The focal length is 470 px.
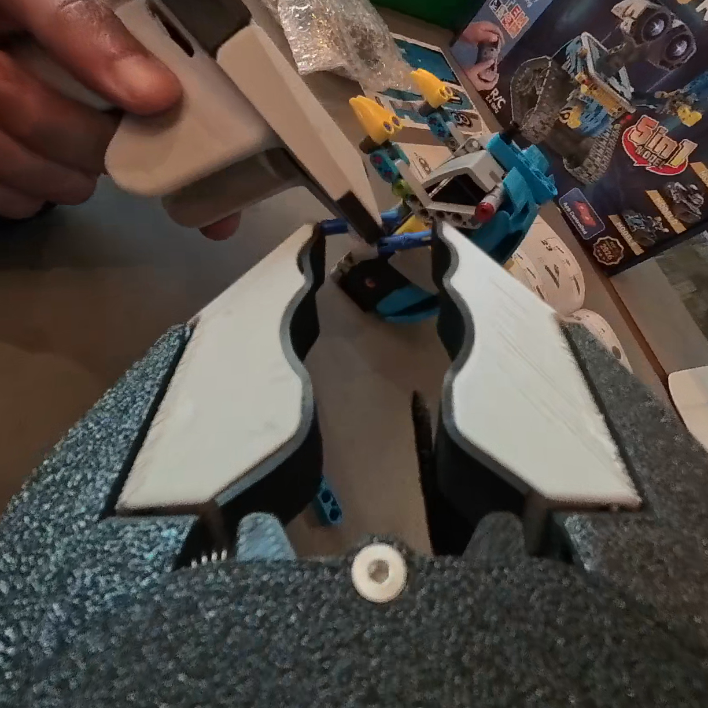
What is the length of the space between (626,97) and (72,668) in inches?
19.80

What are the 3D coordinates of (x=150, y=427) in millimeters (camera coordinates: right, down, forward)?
(-31, 10, 78)

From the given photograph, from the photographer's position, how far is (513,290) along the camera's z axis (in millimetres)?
99

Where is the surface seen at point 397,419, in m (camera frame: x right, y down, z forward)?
(0.025, 0.033, 0.263)

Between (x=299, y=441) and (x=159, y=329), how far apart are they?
16.0cm

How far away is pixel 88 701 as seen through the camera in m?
0.050

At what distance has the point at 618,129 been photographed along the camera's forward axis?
39.5 cm

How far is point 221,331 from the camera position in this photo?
0.094 meters

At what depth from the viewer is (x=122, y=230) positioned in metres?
0.218

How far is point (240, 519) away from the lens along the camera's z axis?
0.230ft

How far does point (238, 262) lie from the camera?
244 millimetres

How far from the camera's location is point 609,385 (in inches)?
3.10

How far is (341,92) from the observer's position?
0.347 m

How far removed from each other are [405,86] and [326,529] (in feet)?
1.111

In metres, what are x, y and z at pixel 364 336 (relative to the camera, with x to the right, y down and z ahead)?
(0.007, -0.013, 0.271)
